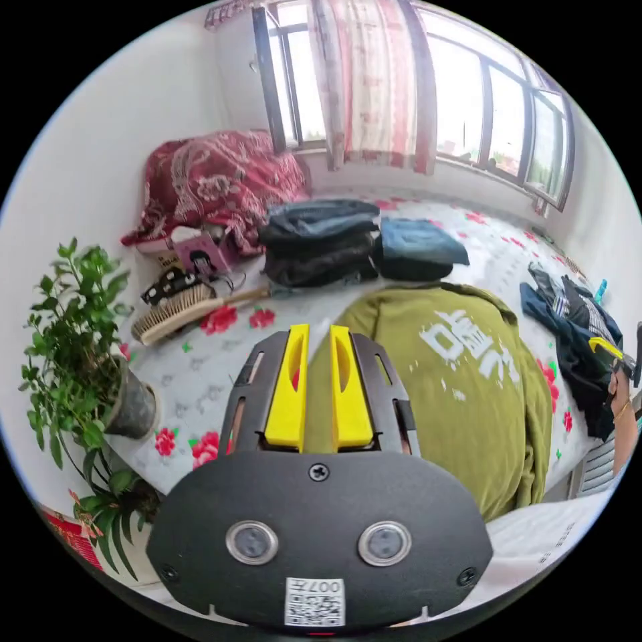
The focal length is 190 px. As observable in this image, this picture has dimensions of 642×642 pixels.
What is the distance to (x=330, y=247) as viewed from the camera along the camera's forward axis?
682 mm

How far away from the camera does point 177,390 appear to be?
522 millimetres

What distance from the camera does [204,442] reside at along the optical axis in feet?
1.362

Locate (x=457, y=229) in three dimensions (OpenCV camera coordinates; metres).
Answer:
(1.038, -0.745, 1.111)

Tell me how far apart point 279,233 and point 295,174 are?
1.408 m

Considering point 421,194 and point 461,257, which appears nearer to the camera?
point 461,257

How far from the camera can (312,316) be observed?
0.672 metres

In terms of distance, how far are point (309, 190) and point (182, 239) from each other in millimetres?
1504

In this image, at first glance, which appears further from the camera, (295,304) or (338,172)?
(338,172)

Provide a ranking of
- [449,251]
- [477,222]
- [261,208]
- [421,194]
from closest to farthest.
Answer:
[449,251], [261,208], [477,222], [421,194]

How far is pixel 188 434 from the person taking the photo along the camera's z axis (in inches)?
16.81

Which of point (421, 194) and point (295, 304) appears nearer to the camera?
point (295, 304)

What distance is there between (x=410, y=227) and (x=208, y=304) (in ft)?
3.094

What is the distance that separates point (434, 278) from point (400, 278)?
15.5 cm

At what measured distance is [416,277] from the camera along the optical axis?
0.732 m

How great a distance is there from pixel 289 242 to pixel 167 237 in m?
0.781

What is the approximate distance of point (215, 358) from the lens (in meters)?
0.592

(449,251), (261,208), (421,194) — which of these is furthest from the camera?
(421,194)

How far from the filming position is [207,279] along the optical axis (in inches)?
34.77

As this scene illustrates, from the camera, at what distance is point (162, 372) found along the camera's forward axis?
570 mm

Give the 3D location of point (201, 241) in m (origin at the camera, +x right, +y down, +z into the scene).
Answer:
(-0.603, -0.417, 0.756)

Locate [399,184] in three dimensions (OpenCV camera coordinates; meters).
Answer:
(0.826, -1.523, 1.594)

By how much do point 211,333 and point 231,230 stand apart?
52.4 cm
